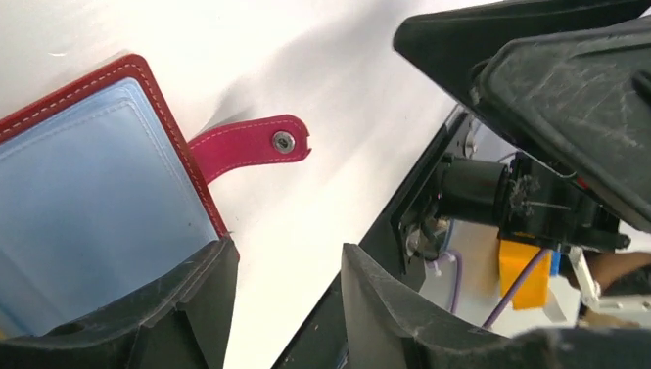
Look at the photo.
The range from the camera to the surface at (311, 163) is 25.5 cm.
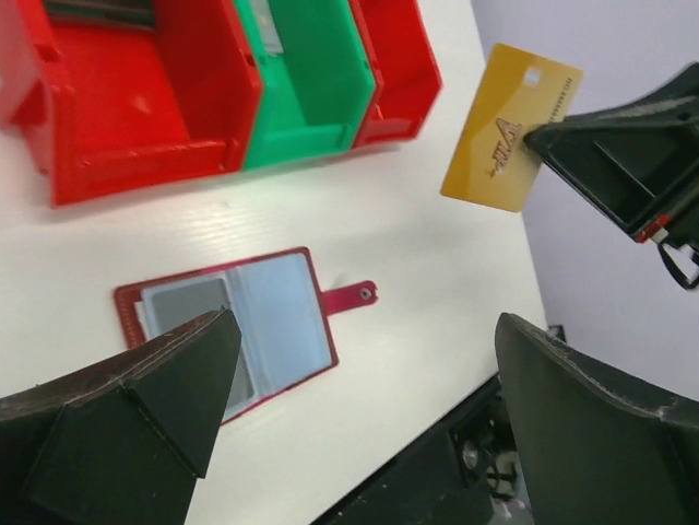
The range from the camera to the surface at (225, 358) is 14.0 cm.
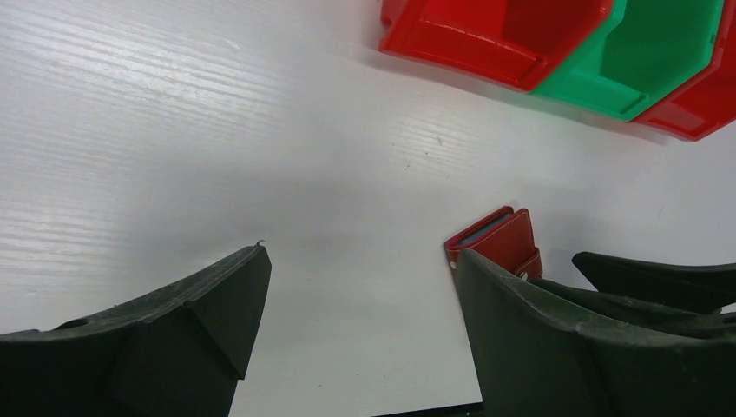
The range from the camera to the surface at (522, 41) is 25.9 cm.
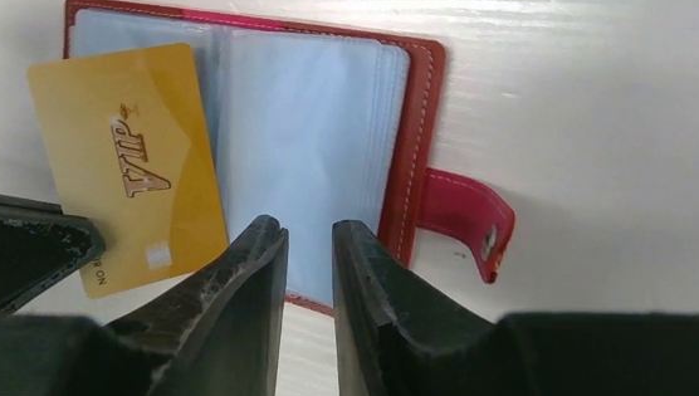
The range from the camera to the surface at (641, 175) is 16.6 cm.
